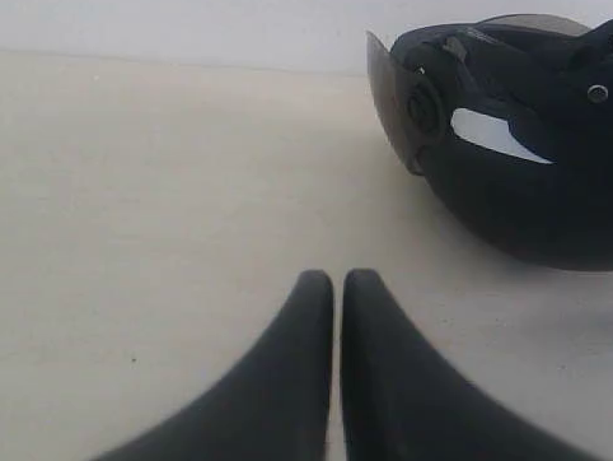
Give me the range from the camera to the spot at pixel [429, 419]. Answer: 6.8 cm
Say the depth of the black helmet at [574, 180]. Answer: 31.6 cm
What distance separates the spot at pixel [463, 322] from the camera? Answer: 38.8 cm
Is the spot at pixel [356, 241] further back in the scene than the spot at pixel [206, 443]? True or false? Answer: true
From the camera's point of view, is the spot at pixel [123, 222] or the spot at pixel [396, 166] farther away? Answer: the spot at pixel [396, 166]
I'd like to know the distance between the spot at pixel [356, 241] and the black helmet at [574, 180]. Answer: 16.9 cm
